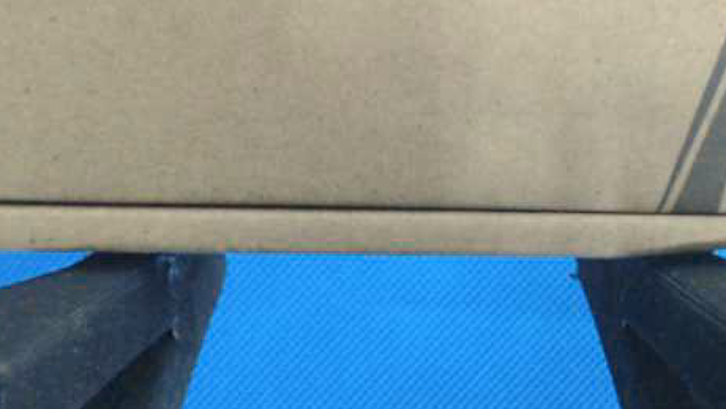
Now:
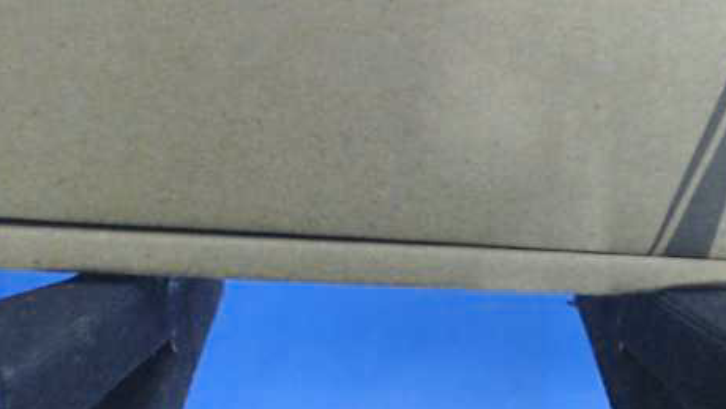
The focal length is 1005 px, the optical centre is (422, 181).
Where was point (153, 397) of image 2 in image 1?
on the gripper
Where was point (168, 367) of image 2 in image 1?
on the gripper
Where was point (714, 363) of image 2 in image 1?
on the gripper
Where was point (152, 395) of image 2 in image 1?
on the gripper
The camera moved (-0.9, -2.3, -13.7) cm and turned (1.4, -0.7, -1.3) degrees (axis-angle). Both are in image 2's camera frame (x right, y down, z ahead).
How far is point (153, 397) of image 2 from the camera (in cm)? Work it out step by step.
In image 1: it moves with the camera, so can't triangulate
Depth: about 12.8 cm
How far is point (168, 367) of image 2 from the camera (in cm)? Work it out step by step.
In image 1: it moves with the camera, so can't triangulate
Depth: about 13.2 cm
